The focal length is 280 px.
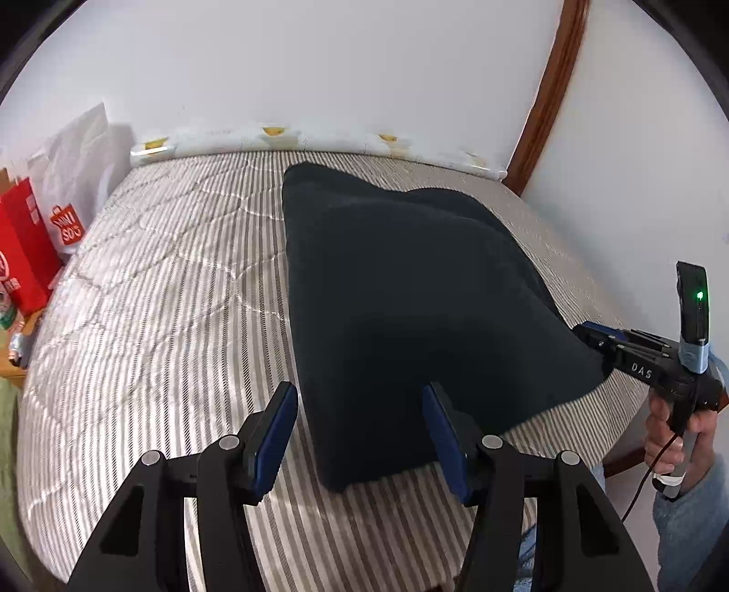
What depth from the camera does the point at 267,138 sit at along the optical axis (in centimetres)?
42.9

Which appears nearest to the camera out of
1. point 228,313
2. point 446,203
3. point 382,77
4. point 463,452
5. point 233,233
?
point 463,452

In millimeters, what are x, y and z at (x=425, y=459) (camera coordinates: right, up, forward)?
(36, -79, 138)

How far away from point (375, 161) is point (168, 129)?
448mm

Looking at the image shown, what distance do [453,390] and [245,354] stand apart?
0.482ft

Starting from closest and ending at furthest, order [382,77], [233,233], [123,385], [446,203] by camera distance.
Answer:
1. [123,385]
2. [233,233]
3. [446,203]
4. [382,77]

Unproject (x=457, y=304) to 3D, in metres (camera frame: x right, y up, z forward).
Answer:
(0.065, 0.008, 0.180)

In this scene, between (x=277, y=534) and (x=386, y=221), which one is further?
(x=386, y=221)

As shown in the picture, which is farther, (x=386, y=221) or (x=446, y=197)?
(x=446, y=197)

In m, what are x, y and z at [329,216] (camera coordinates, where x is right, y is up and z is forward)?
(-0.026, 0.085, 0.226)

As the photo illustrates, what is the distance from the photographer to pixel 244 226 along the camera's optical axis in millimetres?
292

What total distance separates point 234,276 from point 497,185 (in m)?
0.678

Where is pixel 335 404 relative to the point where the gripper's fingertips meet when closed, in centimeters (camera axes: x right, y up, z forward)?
(-1.3, -1.1, 0.9)

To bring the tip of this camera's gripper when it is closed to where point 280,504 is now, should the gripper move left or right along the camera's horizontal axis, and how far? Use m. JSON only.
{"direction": "left", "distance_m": 0.048}

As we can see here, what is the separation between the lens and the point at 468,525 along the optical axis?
0.469 ft

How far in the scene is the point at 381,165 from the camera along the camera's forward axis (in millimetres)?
493

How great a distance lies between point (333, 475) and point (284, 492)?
4.7 centimetres

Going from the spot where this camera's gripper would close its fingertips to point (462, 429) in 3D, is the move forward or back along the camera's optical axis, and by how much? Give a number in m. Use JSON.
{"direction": "back", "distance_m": 0.049}

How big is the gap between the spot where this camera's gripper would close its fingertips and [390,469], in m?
0.050

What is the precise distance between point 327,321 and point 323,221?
100 mm

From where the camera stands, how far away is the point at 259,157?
43.5 centimetres

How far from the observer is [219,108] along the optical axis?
38.8 cm

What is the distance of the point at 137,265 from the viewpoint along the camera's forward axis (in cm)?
22.6

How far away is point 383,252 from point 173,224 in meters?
0.267

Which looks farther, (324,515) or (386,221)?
(386,221)

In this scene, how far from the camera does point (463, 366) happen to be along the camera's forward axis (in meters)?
0.156

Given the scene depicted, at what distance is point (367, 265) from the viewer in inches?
7.57
